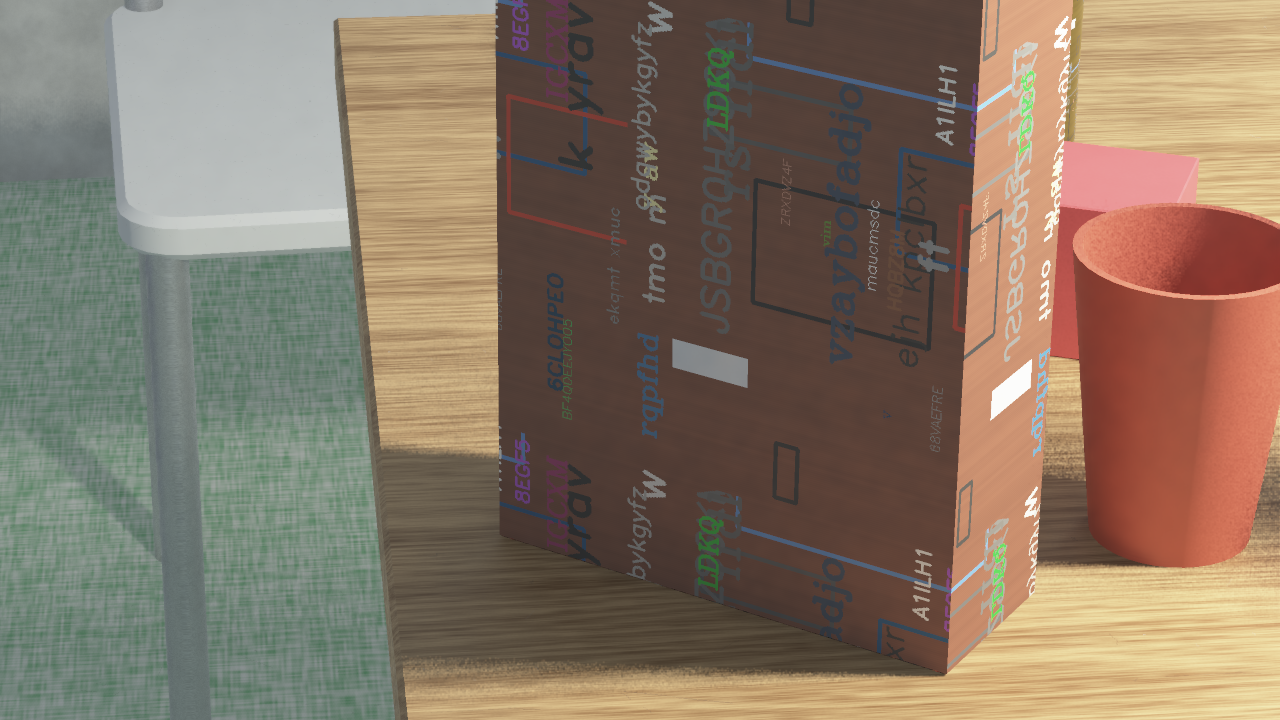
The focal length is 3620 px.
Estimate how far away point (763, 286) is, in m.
1.050
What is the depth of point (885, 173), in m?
1.012
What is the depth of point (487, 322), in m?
1.284
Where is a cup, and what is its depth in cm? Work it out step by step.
Location: (1177, 377)
Edge pixels: (1176, 203), (1176, 567)
Size in the image = 567 - 203 = 364 px
Physical size: about 11.4 cm
Depth = focal length * physical size / size in the image = 3620 * 11.4 / 364 = 113.4 cm
